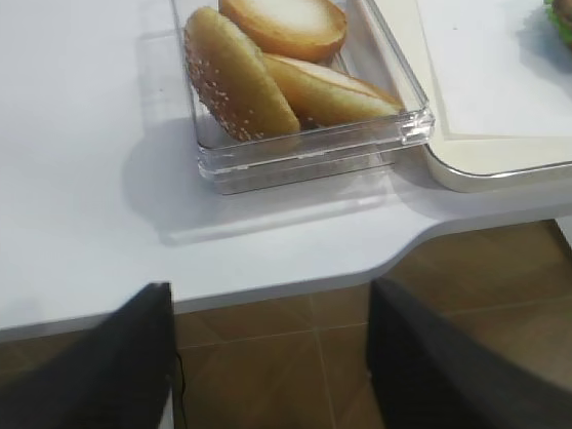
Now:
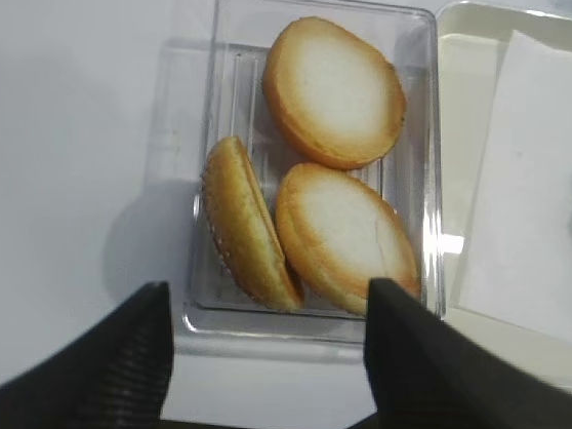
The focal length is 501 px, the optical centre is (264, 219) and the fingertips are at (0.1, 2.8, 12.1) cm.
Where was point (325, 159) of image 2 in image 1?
[286, 46]
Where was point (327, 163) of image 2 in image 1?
[291, 50]
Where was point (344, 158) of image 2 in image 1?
[303, 42]
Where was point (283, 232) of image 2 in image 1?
[273, 70]
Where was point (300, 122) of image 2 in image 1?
[257, 21]
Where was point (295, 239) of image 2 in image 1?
[288, 70]
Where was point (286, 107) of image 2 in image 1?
[242, 13]
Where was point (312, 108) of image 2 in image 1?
[264, 13]
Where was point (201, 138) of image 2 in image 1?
[184, 88]
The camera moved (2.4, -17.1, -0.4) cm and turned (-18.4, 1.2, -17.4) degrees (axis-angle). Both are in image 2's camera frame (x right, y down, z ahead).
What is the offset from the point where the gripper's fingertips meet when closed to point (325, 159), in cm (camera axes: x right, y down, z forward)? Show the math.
Same point in image 1: (286, 46)
Lens distortion: small
Corrected for the turn = (286, 46) rotated by (18.4, -1.2, 17.4) degrees = (366, -144)
Shift in y = -144 − 159 = -303 px
Pixels from centre = -144 − 219 = -363 px
Depth = (focal length × move down − pixels from centre × move ahead) / shift = (501 × (-17.1) − (-363) × (-0.4)) / (-303) = (-8567.1 − 145.2) / (-303) = -8712.3 / (-303) = 28.8 cm
Right of the camera = (x − centre x) × depth / focal length = (325 − 264) × 28.8 / 501 = 3.5 cm
Down from the camera = (y − centre y) × depth / focal length = (159 − 219) × 28.8 / 501 = -3.4 cm
From the fingertips = (right, down, depth) − fingertips = (3.5, -3.4, 28.8) − (0.1, 2.8, 12.1) = (3.4, -6.2, 16.7) cm
Between the fingers? no
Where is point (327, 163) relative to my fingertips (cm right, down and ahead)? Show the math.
Same point in image 1: (291, 50)
Lens distortion: small
Corrected for the turn = (291, 50) rotated by (18.4, -1.2, 17.4) degrees = (370, -137)
Shift in y = -137 − 163 = -300 px
Pixels from centre = -137 − 219 = -356 px
Depth = (focal length × move down − pixels from centre × move ahead) / shift = (501 × (-17.1) − (-356) × (-0.4)) / (-300) = (-8567.1 − 142.4) / (-300) = -8709.5 / (-300) = 29.0 cm
Right of the camera = (x − centre x) × depth / focal length = (327 − 264) × 29.0 / 501 = 3.6 cm
Down from the camera = (y − centre y) × depth / focal length = (163 − 219) × 29.0 / 501 = -3.2 cm
From the fingertips = (right, down, depth) − fingertips = (3.6, -3.2, 29.0) − (0.1, 2.8, 12.1) = (3.5, -6.0, 16.9) cm
Between the fingers? no
